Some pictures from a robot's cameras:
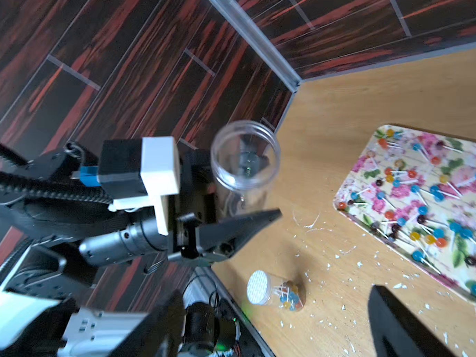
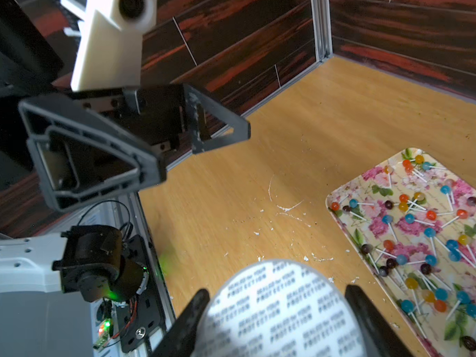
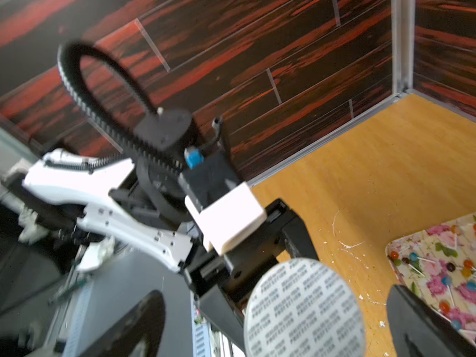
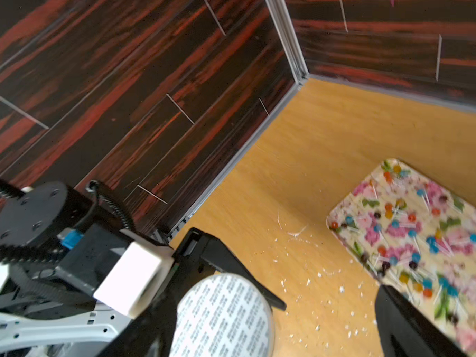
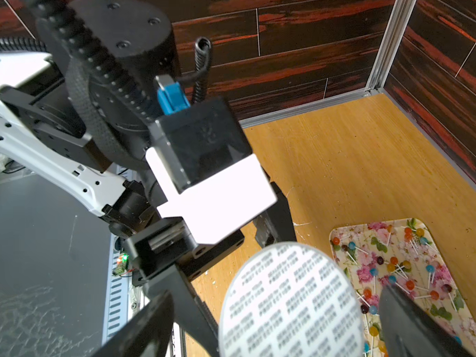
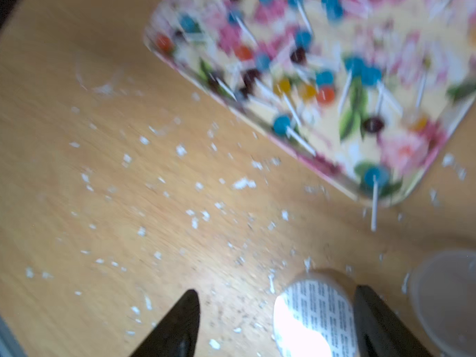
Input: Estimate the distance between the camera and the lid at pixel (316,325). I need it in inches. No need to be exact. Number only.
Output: 6
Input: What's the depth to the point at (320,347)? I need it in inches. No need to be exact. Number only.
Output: 6
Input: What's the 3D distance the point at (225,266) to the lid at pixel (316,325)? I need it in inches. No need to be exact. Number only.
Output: 3
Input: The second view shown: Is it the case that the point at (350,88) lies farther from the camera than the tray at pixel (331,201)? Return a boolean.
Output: true
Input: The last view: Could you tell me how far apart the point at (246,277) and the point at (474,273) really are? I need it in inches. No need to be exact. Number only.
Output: 6
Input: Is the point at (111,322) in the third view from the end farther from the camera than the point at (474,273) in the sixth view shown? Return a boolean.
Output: true
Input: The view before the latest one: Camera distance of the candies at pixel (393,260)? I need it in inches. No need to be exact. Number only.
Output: 17
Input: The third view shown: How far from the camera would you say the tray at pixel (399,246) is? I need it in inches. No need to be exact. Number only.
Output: 17
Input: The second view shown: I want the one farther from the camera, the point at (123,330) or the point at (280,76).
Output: point at (280,76)
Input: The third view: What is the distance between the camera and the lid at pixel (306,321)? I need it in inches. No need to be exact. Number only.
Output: 4
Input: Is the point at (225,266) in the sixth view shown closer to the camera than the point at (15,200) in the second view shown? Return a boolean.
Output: true
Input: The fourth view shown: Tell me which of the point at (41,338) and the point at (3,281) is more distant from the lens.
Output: point at (41,338)
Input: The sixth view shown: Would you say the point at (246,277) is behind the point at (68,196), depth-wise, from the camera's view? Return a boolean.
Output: false
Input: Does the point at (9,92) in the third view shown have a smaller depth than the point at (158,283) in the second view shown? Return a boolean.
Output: false
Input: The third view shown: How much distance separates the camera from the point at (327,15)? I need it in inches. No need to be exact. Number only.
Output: 23
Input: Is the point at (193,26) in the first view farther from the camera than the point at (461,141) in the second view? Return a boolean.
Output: true
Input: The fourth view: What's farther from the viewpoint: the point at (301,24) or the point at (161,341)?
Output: point at (301,24)
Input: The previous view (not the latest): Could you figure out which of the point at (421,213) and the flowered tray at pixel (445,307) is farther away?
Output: point at (421,213)
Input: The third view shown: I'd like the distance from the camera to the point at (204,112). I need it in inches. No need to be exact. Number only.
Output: 26
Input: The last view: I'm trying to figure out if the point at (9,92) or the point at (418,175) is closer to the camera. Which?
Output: point at (418,175)
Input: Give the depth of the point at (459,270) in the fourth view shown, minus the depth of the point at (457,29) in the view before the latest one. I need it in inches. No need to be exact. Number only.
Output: -5
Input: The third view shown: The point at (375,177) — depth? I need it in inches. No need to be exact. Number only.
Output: 22
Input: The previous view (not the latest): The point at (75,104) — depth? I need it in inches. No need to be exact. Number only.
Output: 6
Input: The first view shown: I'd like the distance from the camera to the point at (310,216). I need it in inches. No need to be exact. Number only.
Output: 22
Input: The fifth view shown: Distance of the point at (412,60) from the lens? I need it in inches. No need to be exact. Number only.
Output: 24
